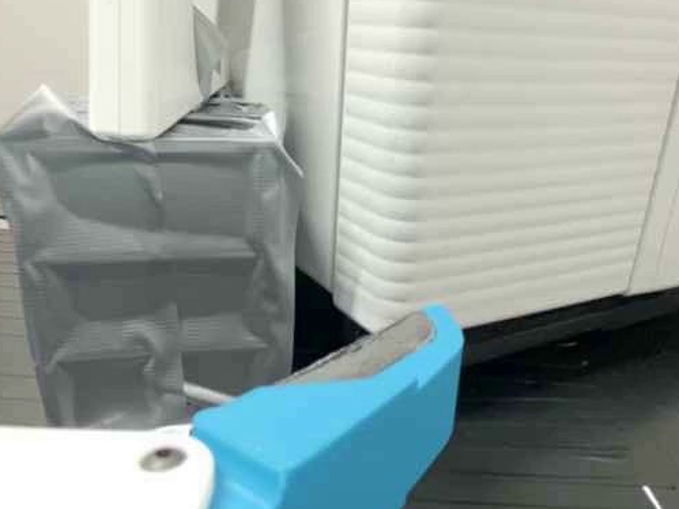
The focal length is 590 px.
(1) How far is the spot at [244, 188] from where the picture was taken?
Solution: 195 mm
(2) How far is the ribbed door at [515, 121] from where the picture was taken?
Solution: 198 mm
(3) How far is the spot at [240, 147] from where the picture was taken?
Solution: 189 mm
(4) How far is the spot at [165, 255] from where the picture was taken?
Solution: 202 mm
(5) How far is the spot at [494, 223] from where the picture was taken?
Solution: 211 mm
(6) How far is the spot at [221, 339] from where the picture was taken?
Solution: 218 mm
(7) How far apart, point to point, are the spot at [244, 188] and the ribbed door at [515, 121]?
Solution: 93 mm
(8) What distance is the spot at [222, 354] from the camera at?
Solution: 220 mm
